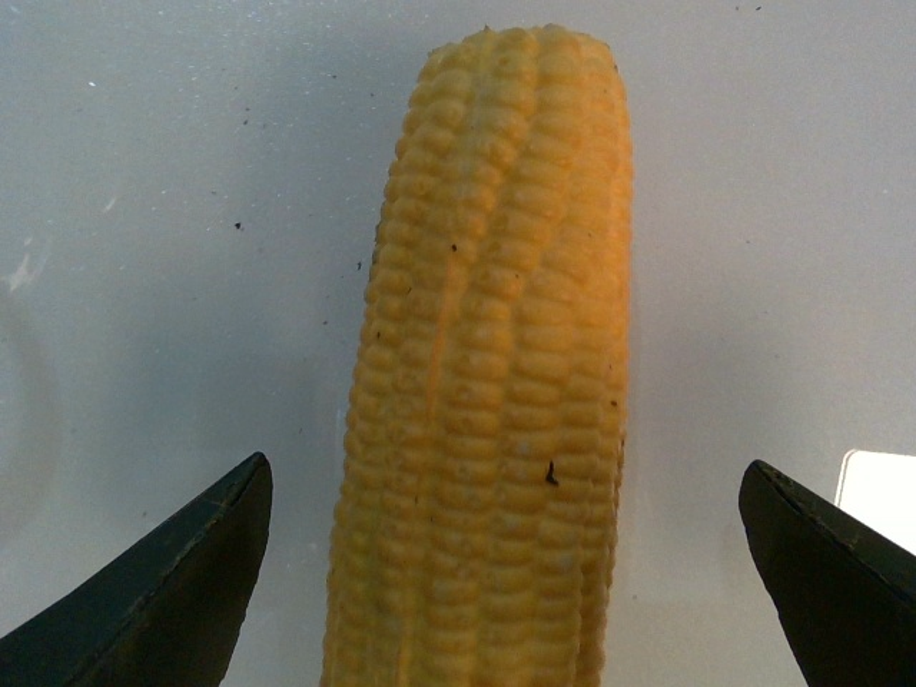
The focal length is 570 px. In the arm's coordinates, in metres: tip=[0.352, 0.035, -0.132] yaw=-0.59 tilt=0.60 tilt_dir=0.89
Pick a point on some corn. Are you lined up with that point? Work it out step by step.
Corn: at (487, 388)
Going straight down, the gripper lands at: (503, 478)
Error right in the picture ≈ -0.006 m
Error up in the picture ≈ 0.016 m
Picture right, in the arm's axes = (cos(yaw), sin(yaw)) = (cos(-0.59), sin(-0.59)) = (0.831, -0.556)
Picture up, in the arm's axes = (-sin(yaw), cos(yaw)) = (0.556, 0.831)
Move = error right × picture right + error up × picture up = -0.006 × (0.831, -0.556) + 0.016 × (0.556, 0.831) = (0.004, 0.017) m
Target = tip + move = (0.352, 0.035) + (0.004, 0.017) = (0.356, 0.052) m
Length of the move = √(0.004² + 0.017²) = 0.017 m
Lined up (within 0.02 m)? 0.017 < 0.02, so yes
